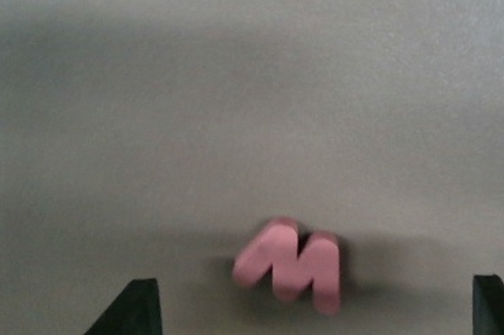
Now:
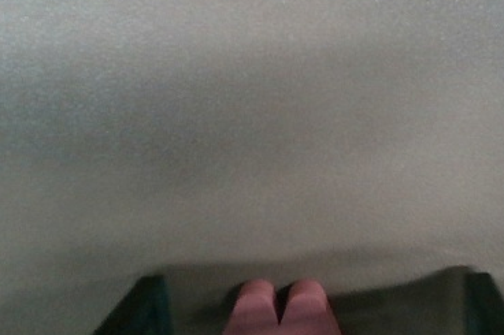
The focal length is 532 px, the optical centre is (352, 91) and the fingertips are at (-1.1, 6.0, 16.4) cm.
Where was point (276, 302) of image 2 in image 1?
[298, 238]
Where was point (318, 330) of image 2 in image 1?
[326, 273]
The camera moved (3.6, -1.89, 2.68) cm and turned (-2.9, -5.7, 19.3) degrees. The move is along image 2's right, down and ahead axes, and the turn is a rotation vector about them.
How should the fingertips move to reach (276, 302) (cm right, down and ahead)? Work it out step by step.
Match in image 1: (298, 238)
Lens distortion: small
Without the rotation = (298, 238) rotated by (2.9, 5.7, -19.3) degrees = (397, 210)
Disparity in x = 397 - 276 = 121 px
Pixels from centre = 397 - 352 = 45 px
Depth = (focal length × move right - pixels from centre × move ahead) / disparity = (532 × 3.6 - 45 × 2.68) / 121 = (1915.2 - 120.6) / 121 = 1794.6 / 121 = 14.8 cm
Right of the camera = (x - centre x) × depth / focal length = (276 - 352) × 14.8 / 532 = -2.1 cm
Down from the camera = (y - centre y) × depth / focal length = (302 - 91) × 14.8 / 532 = 5.9 cm
From the fingertips = (right, down, depth) - fingertips = (-2.1, 5.9, 14.8) - (-1.1, 6.0, 16.4) = (-1.0, -0.1, -1.6) cm
If I closed now, would that point be between the fingertips? yes
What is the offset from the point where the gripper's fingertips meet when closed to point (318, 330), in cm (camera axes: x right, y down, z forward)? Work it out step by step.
Match in image 1: (326, 273)
Lens distortion: small
Without the rotation = (326, 273) rotated by (2.9, 5.7, -19.3) degrees = (435, 234)
Disparity in x = 435 - 318 = 117 px
Pixels from centre = 435 - 352 = 83 px
Depth = (focal length × move right - pixels from centre × move ahead) / disparity = (532 × 3.6 - 83 × 2.68) / 117 = (1915.2 - 222.44) / 117 = 1692.76 / 117 = 14.5 cm
Right of the camera = (x - centre x) × depth / focal length = (318 - 352) × 14.5 / 532 = -0.9 cm
Down from the camera = (y - centre y) × depth / focal length = (330 - 91) × 14.5 / 532 = 6.5 cm
From the fingertips = (right, down, depth) - fingertips = (-0.9, 6.5, 14.5) - (-1.1, 6.0, 16.4) = (0.2, 0.5, -1.9) cm
If I closed now, would that point be between the fingertips? yes
